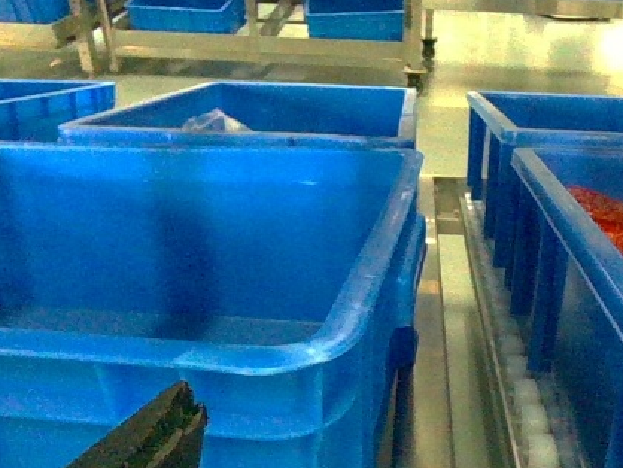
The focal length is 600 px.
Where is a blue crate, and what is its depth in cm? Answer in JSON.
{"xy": [312, 115], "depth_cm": 99.3}
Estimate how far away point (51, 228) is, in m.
0.53
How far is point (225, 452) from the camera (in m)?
0.20
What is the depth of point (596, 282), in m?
0.30
